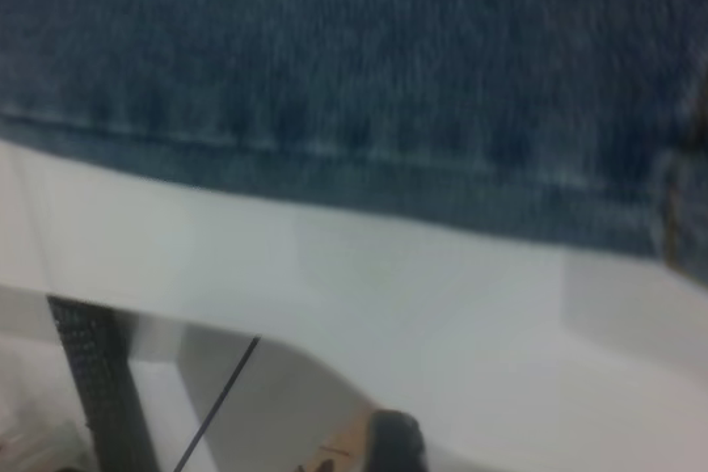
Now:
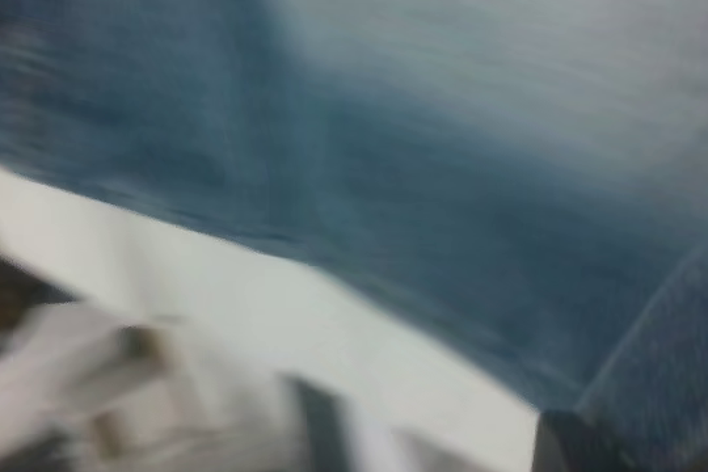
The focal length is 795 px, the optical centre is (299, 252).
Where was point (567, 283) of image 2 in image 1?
[172, 65]
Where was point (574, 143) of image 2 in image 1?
out of view
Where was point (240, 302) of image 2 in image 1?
out of view
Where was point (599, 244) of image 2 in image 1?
[186, 8]
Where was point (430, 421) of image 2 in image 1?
[111, 281]
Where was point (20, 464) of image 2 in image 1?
out of view
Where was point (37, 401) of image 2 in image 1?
out of view
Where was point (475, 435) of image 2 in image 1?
[149, 281]
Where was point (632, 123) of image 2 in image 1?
out of view
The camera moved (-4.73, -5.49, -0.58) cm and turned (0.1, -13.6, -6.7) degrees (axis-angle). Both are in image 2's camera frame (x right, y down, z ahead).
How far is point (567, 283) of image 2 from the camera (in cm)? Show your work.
In image 1: (172, 65)
Lens distortion: small
With the camera's turn undone = (172, 65) rotated by (-0.1, 13.6, 6.7) degrees = (384, 65)
Shift in y = 65 − 283 = -218 px
Pixels from centre = 65 − 252 = -187 px
Depth = (focal length × move down − pixels from centre × move ahead) / shift = (795 × (-5.49) − (-187) × (-0.58)) / (-218) = (-4364.55 − 108.46) / (-218) = -4473.01 / (-218) = 20.5 cm
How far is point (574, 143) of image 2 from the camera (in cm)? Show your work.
In image 1: out of view, so can't triangulate
Depth ≈ 18.6 cm
